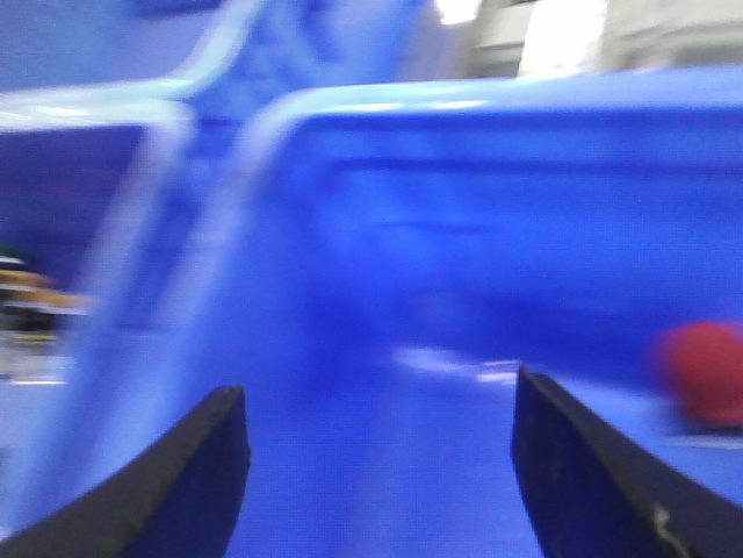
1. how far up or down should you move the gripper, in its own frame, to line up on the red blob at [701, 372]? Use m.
The gripper should go 0.033 m down.
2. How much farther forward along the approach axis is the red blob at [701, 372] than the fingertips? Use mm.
Looks like 72 mm.
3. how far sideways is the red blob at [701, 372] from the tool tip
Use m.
0.113 m right or so.
